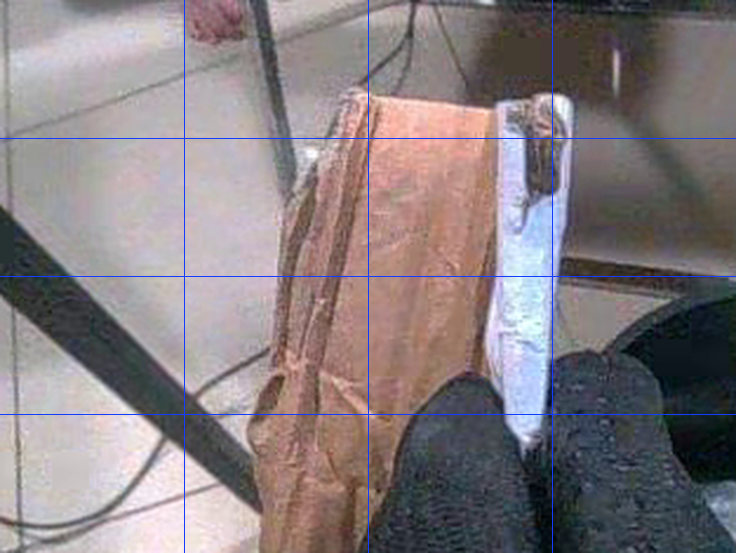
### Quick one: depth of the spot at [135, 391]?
556 millimeters

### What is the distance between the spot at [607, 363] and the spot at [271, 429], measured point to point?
46 millimeters

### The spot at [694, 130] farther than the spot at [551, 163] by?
841 millimeters

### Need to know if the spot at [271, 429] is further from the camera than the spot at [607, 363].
yes

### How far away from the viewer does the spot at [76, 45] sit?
1208 millimeters

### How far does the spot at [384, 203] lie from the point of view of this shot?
116 millimeters

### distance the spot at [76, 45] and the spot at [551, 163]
1204 millimeters

